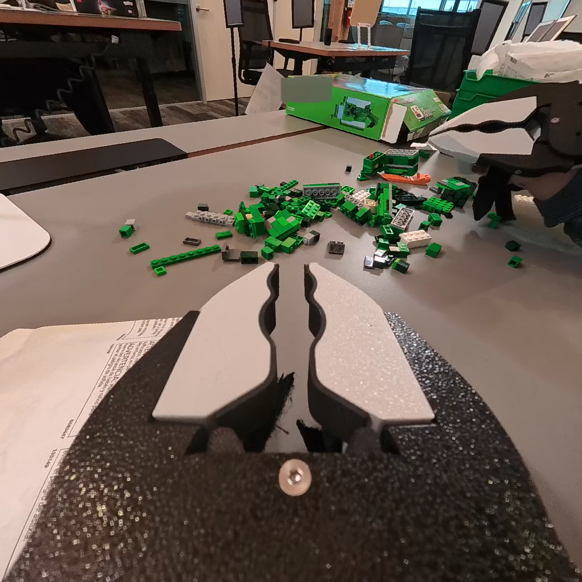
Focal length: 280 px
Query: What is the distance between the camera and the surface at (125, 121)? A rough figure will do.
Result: About 288 cm.
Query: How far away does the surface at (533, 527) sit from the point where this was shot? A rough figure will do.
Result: About 5 cm.
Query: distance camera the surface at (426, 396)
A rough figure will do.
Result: About 7 cm.
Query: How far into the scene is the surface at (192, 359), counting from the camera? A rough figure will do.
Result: About 8 cm.
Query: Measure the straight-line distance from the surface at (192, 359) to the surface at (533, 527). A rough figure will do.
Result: About 8 cm.
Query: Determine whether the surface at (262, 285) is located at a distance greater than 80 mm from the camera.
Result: Yes.
